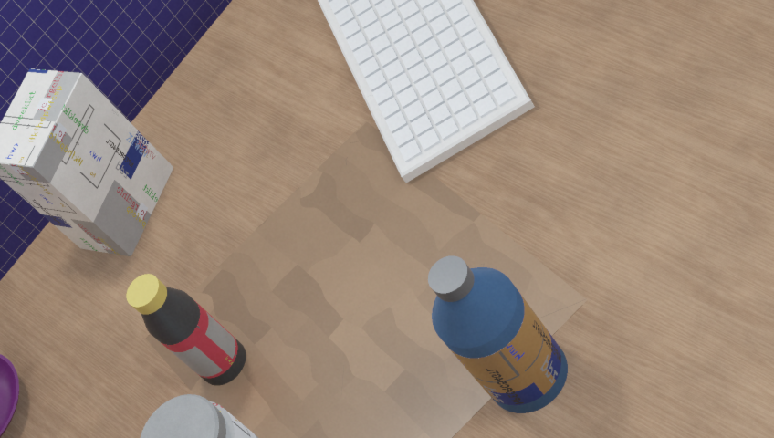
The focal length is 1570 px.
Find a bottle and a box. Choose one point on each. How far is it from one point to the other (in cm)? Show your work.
Bottle: at (496, 335), depth ≈ 111.4 cm
Box: at (80, 161), depth ≈ 139.6 cm
Offset across the image ≈ 37.5 cm
Depth offset = 139.6 - 111.4 = 28.2 cm
Total distance = √(offset across the image² + depth offset²) = √(37.5² + 28.2²) = 46.9 cm
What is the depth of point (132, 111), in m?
1.826
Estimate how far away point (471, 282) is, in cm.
109.7
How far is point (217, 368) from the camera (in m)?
1.323
